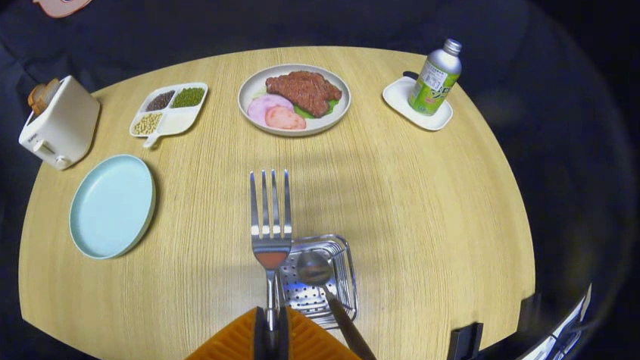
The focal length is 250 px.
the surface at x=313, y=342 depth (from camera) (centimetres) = 9.0
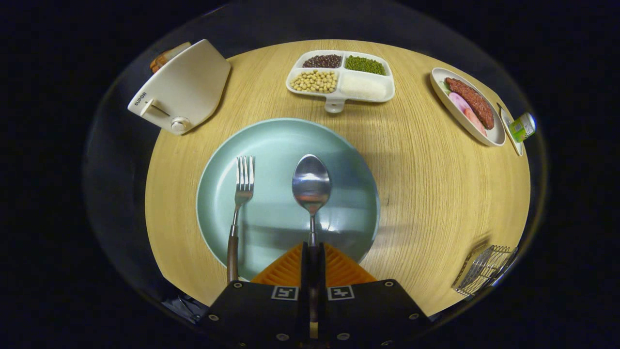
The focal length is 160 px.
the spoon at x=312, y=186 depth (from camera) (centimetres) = 15.8
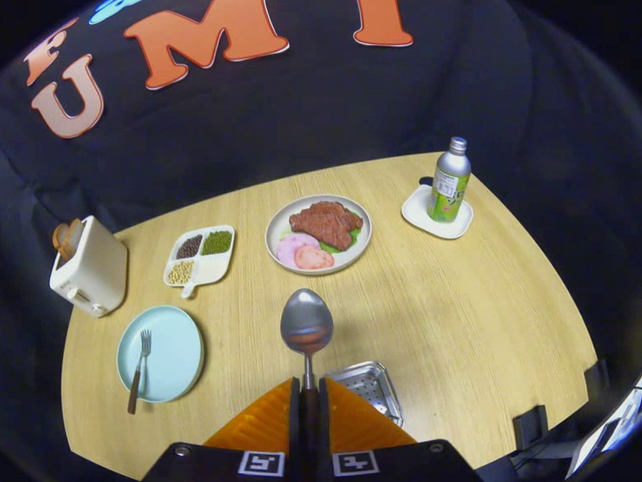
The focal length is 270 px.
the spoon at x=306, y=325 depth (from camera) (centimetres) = 14.9
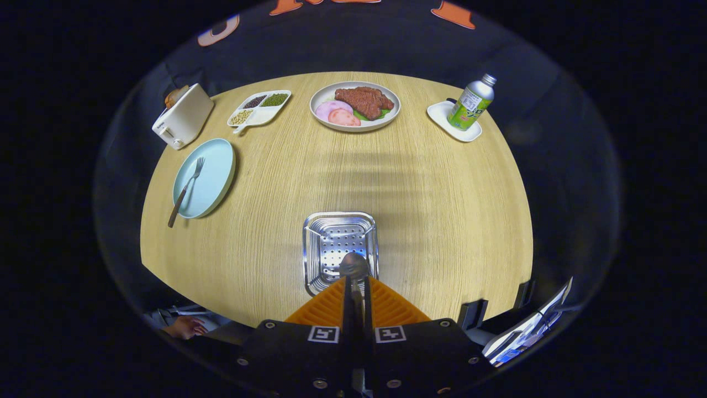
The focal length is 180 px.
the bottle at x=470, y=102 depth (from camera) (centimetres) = 25.9
